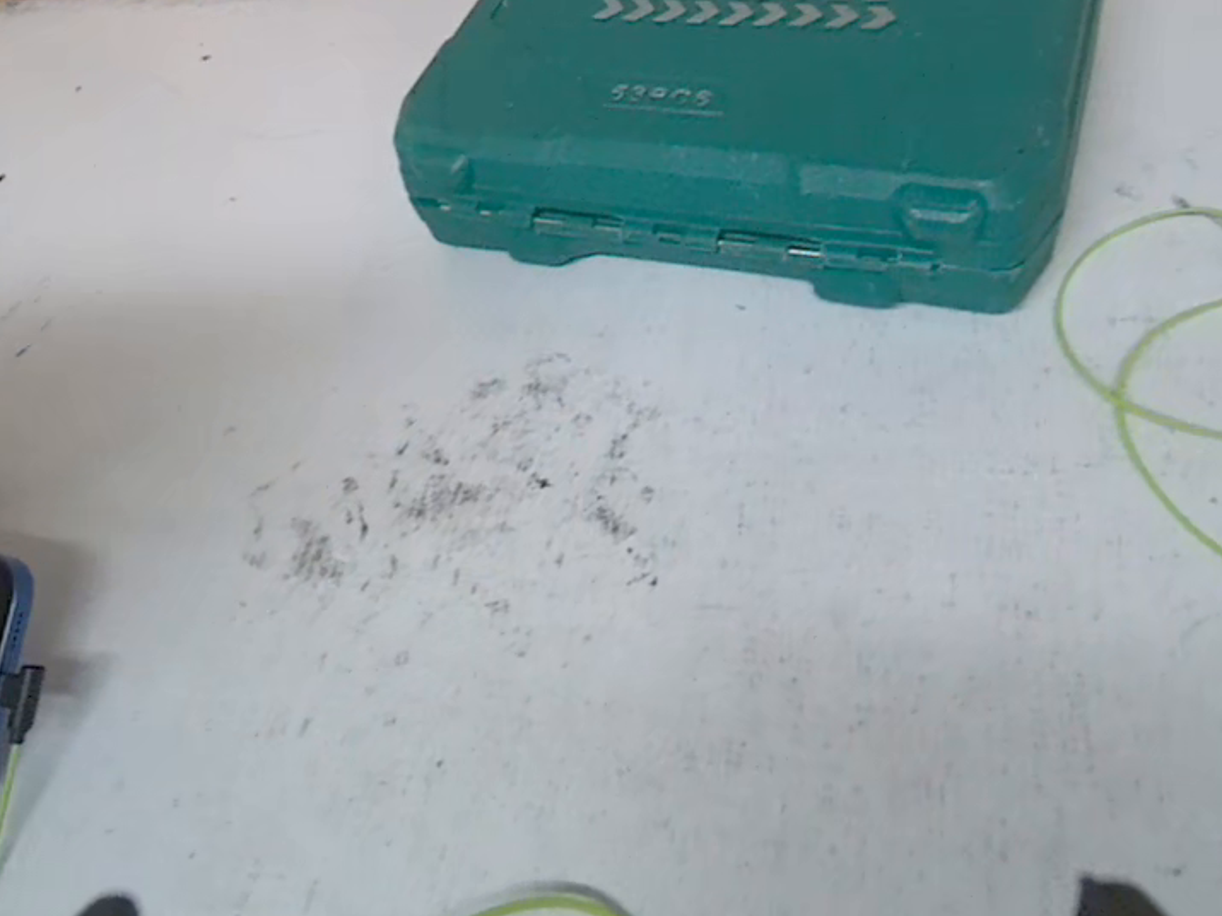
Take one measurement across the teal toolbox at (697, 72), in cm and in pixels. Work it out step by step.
Actual size ≈ 24.9 cm
Opposite edges: (433, 61), (1083, 90)
Size in the image = √((1083 − 433)² + (90 − 61)²) = 651 px
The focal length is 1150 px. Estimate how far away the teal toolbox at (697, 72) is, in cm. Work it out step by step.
Distance = focal length × actual size / size in the image = 1150 × 24.9 / 651 = 44.0 cm
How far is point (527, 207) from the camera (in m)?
0.429
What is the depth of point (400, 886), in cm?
31.4
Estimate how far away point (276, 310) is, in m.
0.486
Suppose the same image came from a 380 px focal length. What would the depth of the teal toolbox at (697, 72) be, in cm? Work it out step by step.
Distance = focal length × actual size / size in the image = 380 × 24.9 / 651 = 14.5 cm
